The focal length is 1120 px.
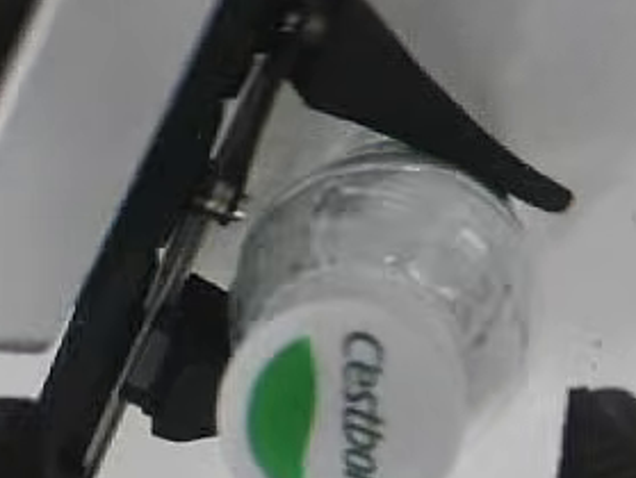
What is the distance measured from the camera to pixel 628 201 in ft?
0.982

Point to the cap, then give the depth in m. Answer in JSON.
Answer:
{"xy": [338, 417], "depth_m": 0.140}

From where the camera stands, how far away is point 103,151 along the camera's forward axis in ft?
0.508

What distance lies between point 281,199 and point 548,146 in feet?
0.380

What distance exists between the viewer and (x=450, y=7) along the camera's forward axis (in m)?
0.300

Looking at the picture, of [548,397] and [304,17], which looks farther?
[548,397]

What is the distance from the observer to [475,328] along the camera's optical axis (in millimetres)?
196

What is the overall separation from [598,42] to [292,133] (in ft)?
0.280

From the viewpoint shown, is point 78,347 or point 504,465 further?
point 504,465

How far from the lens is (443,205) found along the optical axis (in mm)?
203

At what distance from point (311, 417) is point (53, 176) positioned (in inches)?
1.92

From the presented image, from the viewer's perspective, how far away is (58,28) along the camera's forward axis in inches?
5.77

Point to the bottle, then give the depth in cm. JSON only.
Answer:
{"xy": [425, 251], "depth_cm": 19.4}

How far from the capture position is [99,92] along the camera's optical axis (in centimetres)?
15.2

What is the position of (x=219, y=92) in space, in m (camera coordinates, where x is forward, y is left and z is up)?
(0.219, 0.019, 0.029)

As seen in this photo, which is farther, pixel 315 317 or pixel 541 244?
pixel 541 244

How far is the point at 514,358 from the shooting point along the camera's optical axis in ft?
0.693

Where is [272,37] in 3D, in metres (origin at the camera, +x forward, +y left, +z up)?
(0.228, 0.009, 0.041)

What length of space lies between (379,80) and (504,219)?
0.126ft
